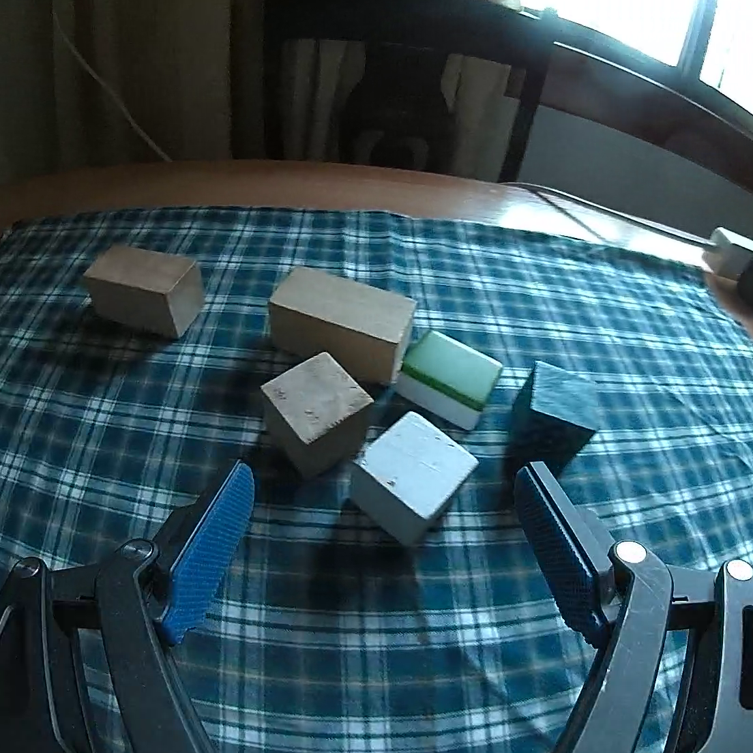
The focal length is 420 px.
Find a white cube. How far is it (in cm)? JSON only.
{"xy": [415, 483], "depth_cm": 12.4}
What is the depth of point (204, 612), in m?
0.072
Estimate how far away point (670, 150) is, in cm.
55.9
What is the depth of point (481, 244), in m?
0.286
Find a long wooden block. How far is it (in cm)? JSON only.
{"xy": [340, 323], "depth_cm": 17.2}
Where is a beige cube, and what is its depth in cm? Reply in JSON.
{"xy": [316, 412], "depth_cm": 14.1}
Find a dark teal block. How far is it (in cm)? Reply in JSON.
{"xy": [555, 419], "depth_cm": 14.9}
